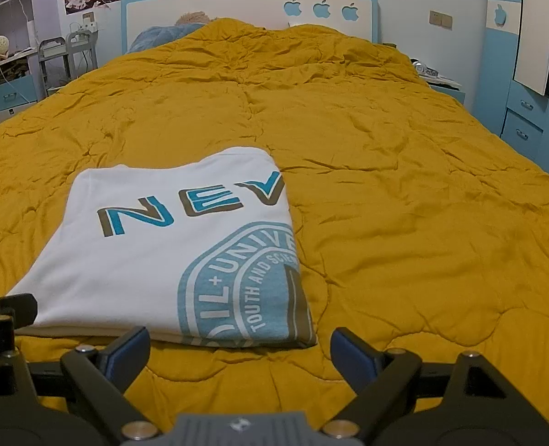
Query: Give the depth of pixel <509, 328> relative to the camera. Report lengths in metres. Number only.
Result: 0.229
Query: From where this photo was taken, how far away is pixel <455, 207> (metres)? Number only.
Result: 0.403
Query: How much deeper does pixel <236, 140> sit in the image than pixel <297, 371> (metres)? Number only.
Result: 0.406
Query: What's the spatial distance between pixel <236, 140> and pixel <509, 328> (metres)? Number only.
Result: 0.527
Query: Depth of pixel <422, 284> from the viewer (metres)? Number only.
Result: 0.275
